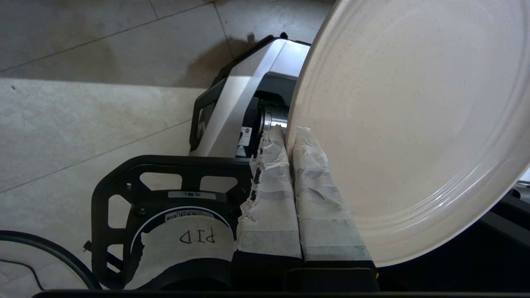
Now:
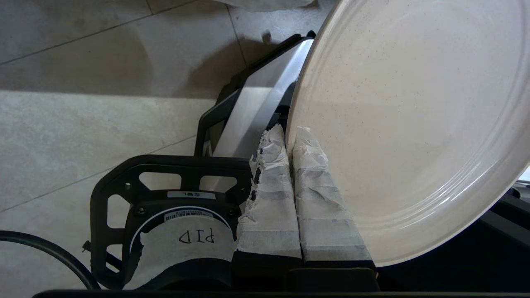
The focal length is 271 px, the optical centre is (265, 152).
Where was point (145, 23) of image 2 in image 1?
[152, 26]
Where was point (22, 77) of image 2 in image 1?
[55, 69]
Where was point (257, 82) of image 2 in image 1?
[239, 72]
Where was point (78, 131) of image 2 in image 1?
[97, 114]
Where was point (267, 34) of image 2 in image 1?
[251, 35]
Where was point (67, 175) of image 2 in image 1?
[87, 151]
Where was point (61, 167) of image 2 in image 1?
[83, 144]
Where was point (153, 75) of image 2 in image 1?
[158, 68]
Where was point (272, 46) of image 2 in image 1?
[254, 45]
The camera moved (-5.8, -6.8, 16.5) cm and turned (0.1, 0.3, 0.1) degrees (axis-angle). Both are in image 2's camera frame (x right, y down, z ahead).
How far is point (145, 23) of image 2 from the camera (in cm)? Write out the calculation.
Same point in image 1: (152, 26)
Lens distortion: small
Corrected for the turn = (152, 26) rotated by (-0.1, -0.3, -0.1) degrees = (150, 26)
Disparity in x = 150 - 145 = 5 px, too small to triangulate
Estimated depth ≈ 65.7 cm
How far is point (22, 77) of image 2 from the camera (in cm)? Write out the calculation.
Same point in image 1: (55, 69)
Lens distortion: small
Corrected for the turn = (55, 69) rotated by (-0.1, -0.3, -0.1) degrees = (53, 70)
Disparity in x = 53 - 22 = 31 px
Pixels from centre = 53 - 265 = -212 px
Depth = (focal length * move right - pixels from centre * move ahead) / disparity = (271 * (-5.8) - (-212) * 16.5) / 31 = (-1571.8 - (-3498)) / 31 = 1926.2 / 31 = 62.1 cm
